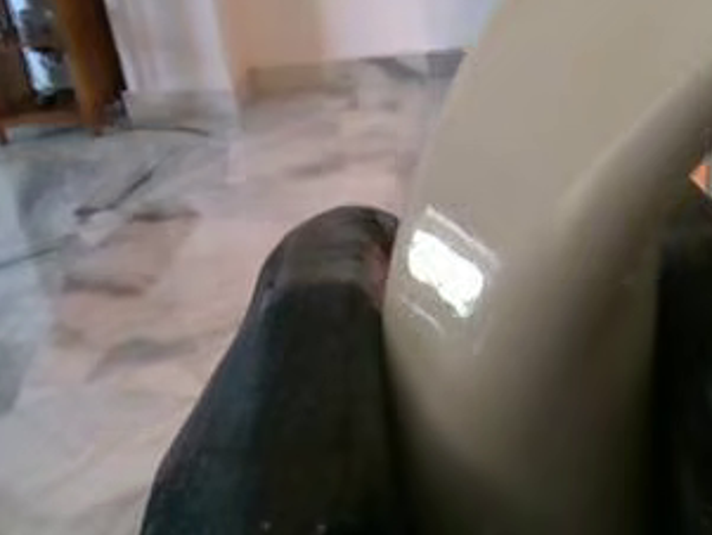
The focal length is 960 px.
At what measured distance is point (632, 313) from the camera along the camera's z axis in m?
0.062

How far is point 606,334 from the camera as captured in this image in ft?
0.201

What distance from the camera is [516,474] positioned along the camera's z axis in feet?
0.216

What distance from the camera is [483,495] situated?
0.067 meters

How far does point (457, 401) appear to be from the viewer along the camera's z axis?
0.214 feet

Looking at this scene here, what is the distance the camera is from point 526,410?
0.208ft

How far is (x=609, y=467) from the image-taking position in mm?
66
